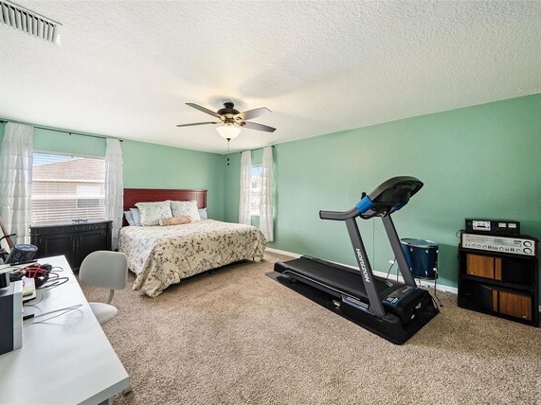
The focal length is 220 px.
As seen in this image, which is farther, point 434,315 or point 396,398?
point 434,315

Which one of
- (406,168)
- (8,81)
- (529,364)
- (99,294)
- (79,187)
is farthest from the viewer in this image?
(79,187)

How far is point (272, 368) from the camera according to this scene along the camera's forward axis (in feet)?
5.34

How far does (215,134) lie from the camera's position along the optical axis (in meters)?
4.08

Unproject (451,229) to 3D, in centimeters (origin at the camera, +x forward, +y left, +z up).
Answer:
(288, -231, -35)

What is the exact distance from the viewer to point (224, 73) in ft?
6.62

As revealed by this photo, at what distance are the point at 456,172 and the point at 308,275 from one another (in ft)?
7.48

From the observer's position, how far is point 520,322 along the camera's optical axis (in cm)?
217

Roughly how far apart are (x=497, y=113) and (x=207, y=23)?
3.22 metres

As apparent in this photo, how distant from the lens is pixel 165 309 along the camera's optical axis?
2411 mm

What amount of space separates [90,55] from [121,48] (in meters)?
0.31

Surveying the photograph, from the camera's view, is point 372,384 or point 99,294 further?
point 99,294

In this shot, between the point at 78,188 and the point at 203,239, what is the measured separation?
8.44 ft

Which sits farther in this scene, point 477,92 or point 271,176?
point 271,176

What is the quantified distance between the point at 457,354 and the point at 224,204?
5195 millimetres

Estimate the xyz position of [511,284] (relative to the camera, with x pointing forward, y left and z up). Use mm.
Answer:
(2242, -2394, -818)

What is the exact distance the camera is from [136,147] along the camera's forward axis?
4.48 m

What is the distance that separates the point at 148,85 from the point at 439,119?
3.50 metres

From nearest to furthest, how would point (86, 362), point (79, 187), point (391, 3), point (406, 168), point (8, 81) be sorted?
point (86, 362), point (391, 3), point (8, 81), point (406, 168), point (79, 187)

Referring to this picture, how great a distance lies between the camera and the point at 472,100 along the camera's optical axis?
258 centimetres

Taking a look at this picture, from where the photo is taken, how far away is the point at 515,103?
2.48 meters

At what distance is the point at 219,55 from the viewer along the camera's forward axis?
177 centimetres

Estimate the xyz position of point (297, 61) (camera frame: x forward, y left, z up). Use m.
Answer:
(1.85, -0.22, 1.17)
